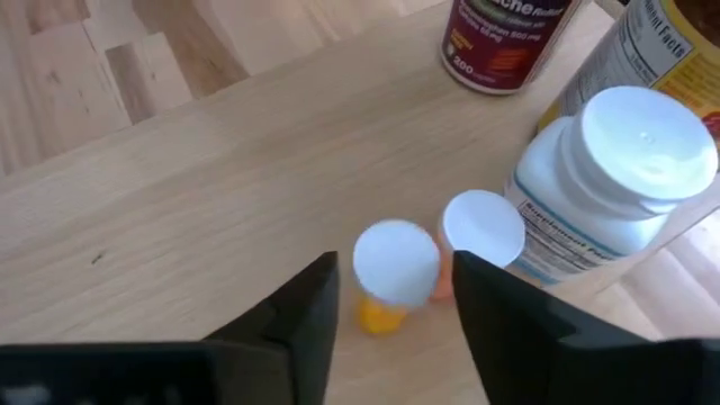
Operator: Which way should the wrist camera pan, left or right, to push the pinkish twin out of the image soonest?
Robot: left
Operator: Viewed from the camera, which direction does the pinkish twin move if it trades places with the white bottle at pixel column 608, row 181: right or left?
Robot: right
